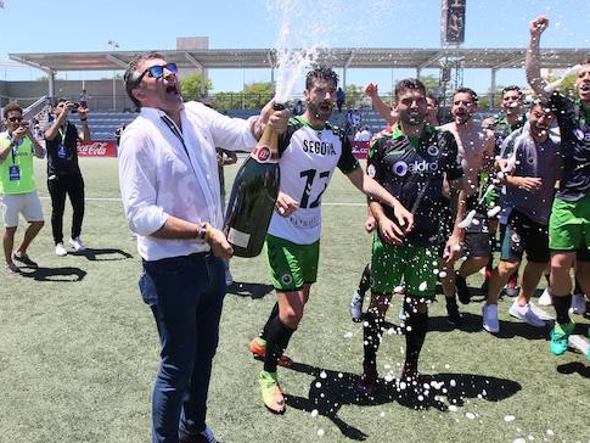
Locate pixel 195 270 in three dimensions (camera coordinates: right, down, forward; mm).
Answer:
(-507, 244, 2675)

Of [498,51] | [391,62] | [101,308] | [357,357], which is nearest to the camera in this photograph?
[357,357]

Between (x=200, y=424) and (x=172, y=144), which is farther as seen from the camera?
(x=200, y=424)

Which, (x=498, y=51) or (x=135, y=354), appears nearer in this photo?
(x=135, y=354)

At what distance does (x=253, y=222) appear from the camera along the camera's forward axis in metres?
2.56

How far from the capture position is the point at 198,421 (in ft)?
10.6

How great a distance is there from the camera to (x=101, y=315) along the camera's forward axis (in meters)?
5.43

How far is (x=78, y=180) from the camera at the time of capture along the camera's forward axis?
7750 millimetres

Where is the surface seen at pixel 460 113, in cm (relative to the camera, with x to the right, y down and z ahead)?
(171, -114, 577)

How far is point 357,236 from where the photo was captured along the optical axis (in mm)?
9680

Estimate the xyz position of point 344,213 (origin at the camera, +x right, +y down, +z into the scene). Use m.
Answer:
(1.05, -0.20, 12.02)

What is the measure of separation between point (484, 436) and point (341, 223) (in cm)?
733

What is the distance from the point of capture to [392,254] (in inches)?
159

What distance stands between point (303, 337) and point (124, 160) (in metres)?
3.13

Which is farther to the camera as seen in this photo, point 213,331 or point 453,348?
point 453,348

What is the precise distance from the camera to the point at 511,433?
12.2 ft

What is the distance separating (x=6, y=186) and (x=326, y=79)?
16.2ft

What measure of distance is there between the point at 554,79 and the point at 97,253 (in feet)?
20.7

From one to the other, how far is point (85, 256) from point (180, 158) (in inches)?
230

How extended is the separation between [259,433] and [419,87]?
103 inches

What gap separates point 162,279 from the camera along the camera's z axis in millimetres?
2606

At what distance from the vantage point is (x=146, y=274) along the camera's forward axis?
8.91 feet

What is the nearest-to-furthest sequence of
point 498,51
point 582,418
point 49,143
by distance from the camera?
point 582,418 → point 49,143 → point 498,51
